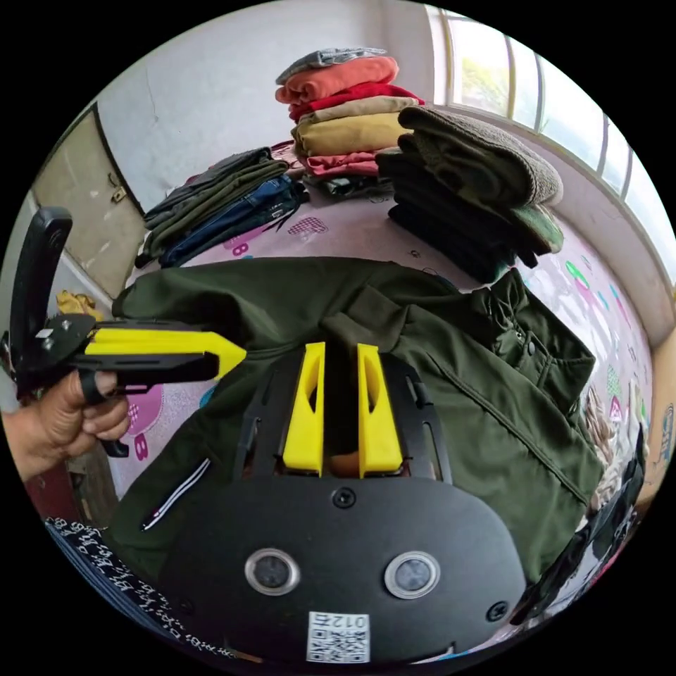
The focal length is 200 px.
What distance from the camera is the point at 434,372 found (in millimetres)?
211

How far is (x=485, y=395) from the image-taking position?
19.6 cm

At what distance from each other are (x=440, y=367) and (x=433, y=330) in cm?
5.2

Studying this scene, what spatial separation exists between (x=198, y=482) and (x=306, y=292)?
293 millimetres

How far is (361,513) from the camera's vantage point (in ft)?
0.132

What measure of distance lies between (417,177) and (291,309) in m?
0.343

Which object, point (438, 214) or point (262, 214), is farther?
point (262, 214)

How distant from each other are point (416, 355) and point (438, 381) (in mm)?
40

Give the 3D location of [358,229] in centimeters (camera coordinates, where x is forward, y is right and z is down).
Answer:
(41.0, 4.1, -26.0)

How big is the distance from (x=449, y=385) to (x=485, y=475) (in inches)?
4.40

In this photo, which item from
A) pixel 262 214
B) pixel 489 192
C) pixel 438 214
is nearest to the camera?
pixel 489 192

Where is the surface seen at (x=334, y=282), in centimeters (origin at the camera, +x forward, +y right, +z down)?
(28.2, -0.9, -9.0)

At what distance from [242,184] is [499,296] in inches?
23.14

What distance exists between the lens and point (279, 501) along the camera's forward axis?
42 mm

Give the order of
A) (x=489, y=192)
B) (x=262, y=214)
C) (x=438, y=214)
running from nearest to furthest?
(x=489, y=192) → (x=438, y=214) → (x=262, y=214)

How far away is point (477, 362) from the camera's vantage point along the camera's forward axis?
21.6 cm

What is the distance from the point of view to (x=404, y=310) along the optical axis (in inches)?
9.84

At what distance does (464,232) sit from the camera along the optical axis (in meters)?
0.289

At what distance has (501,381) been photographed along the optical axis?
19.9 cm

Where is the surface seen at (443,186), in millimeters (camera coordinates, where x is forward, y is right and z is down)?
(255, 184, -278)

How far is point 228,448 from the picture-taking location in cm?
19.0

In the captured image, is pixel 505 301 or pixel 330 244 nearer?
pixel 505 301

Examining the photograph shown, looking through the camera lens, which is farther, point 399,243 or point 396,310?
point 399,243
